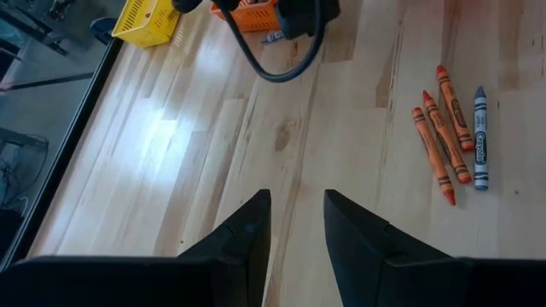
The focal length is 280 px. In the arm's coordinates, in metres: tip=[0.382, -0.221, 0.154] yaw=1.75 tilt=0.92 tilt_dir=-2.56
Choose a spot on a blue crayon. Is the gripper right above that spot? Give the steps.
Blue crayon: pixel (480, 99)
Spot straight below the gripper: (371, 252)
Gap right in the image ~ 0.109 m
Gap up in the image ~ 0.113 m
Image right, in the arm's axes = (cos(yaw), sin(yaw)) = (cos(1.75), sin(1.75)) = (-0.178, 0.984)
Image up, in the arm's axes = (-sin(yaw), cos(yaw)) = (-0.984, -0.178)
Move = gap right * image right + gap up * image up = 0.109 * (-0.178, 0.984) + 0.113 * (-0.984, -0.178) = (-0.131, 0.087) m
Target = tip + move = (0.382, -0.221) + (-0.131, 0.087) = (0.251, -0.134) m
Distance to move = sqrt((-0.131)**2 + 0.087**2) = 0.157 m
Lined up (within 0.02 m)? 0.157 >= 0.02, so no
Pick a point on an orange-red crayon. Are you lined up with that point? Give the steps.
Orange-red crayon: pixel (438, 169)
Spot straight below the gripper: (371, 252)
Gap right in the image ~ 0.065 m
Gap up in the image ~ 0.059 m
Image right, in the arm's axes = (cos(yaw), sin(yaw)) = (cos(1.75), sin(1.75)) = (-0.178, 0.984)
Image up, in the arm's axes = (-sin(yaw), cos(yaw)) = (-0.984, -0.178)
Move = gap right * image right + gap up * image up = 0.065 * (-0.178, 0.984) + 0.059 * (-0.984, -0.178) = (-0.070, 0.053) m
Target = tip + move = (0.382, -0.221) + (-0.070, 0.053) = (0.312, -0.168) m
Distance to move = sqrt((-0.070)**2 + 0.053**2) = 0.088 m
Lined up (within 0.02 m)? 0.088 >= 0.02, so no
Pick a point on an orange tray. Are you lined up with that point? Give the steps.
Orange tray: pixel (254, 16)
Spot straight below the gripper: (371, 252)
Gap right in the image ~ -0.098 m
Gap up in the image ~ 0.307 m
Image right, in the arm's axes = (cos(yaw), sin(yaw)) = (cos(1.75), sin(1.75)) = (-0.178, 0.984)
Image up, in the arm's axes = (-sin(yaw), cos(yaw)) = (-0.984, -0.178)
Move = gap right * image right + gap up * image up = -0.098 * (-0.178, 0.984) + 0.307 * (-0.984, -0.178) = (-0.285, -0.151) m
Target = tip + move = (0.382, -0.221) + (-0.285, -0.151) = (0.097, -0.372) m
Distance to move = sqrt((-0.285)**2 + (-0.151)**2) = 0.323 m
Lined up (within 0.02 m)? 0.323 >= 0.02, so no
